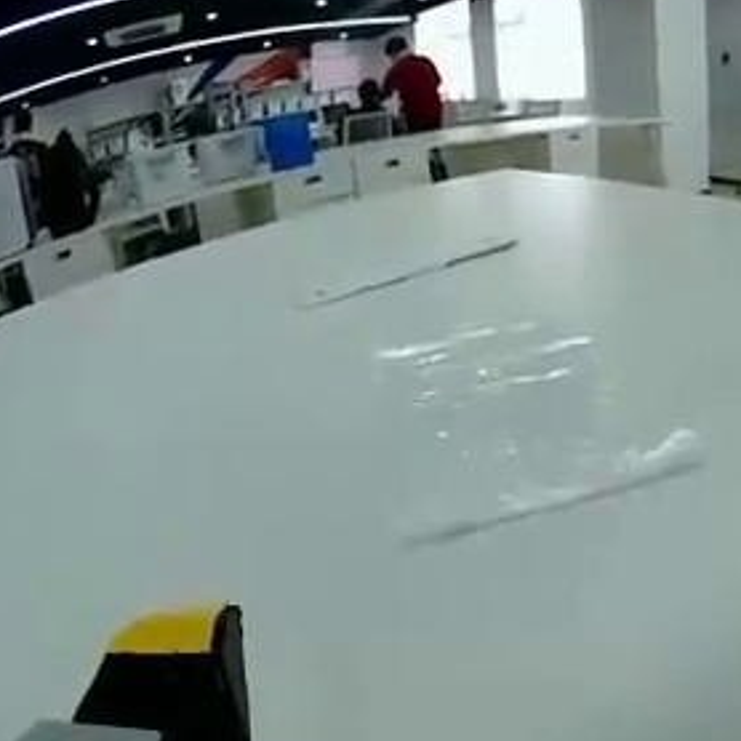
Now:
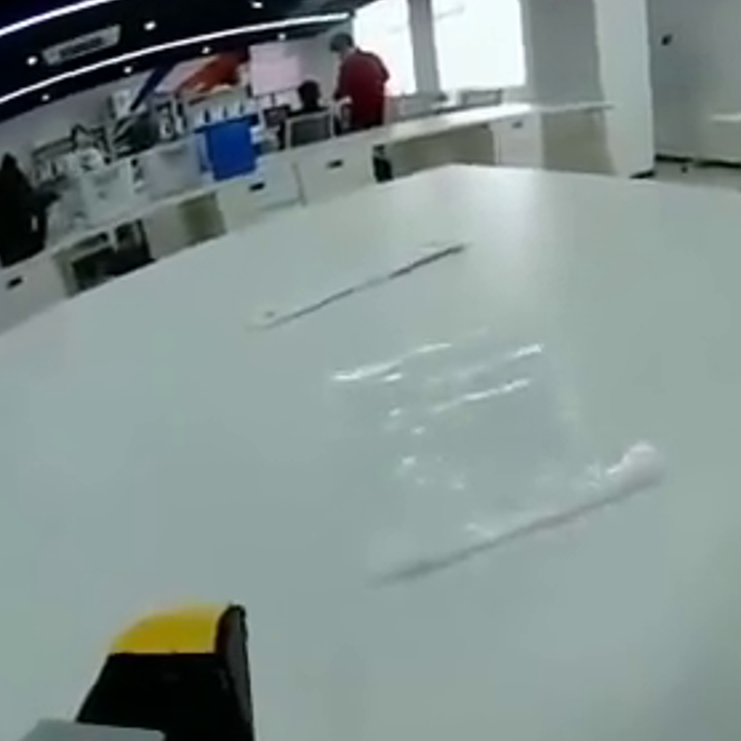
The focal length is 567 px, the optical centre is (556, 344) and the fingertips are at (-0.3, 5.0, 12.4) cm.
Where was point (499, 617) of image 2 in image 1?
[527, 586]
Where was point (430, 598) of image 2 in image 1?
[460, 567]
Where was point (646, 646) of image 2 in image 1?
[674, 623]
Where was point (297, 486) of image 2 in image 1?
[332, 455]
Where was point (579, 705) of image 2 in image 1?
[601, 678]
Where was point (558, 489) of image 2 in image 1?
[597, 468]
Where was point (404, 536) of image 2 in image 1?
[436, 506]
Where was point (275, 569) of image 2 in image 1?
[302, 541]
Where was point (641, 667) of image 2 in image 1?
[666, 644]
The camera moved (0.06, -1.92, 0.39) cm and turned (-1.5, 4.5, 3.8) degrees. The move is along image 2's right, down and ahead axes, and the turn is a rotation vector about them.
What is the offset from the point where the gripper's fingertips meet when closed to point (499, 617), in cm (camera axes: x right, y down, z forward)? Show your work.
In image 1: (527, 586)
Lens distortion: too large to triangulate
Depth by eye ≈ 23.1 cm
Right of the camera ≈ -2.5 cm
Down from the camera ≈ 12.1 cm
Offset = (right, down, depth) − fingertips = (-2.5, 12.1, 23.1) − (-0.3, 5.0, 12.4) = (-2.2, 7.1, 10.7) cm
Would closing now pinch that exact spot? no
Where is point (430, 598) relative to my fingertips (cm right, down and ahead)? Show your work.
In image 1: (460, 567)
Lens distortion: too large to triangulate
Depth by eye ≈ 24.1 cm
Right of the camera ≈ -5.9 cm
Down from the camera ≈ 11.8 cm
Offset = (right, down, depth) − fingertips = (-5.9, 11.8, 24.1) − (-0.3, 5.0, 12.4) = (-5.6, 6.8, 11.7) cm
Would closing now pinch that exact spot? no
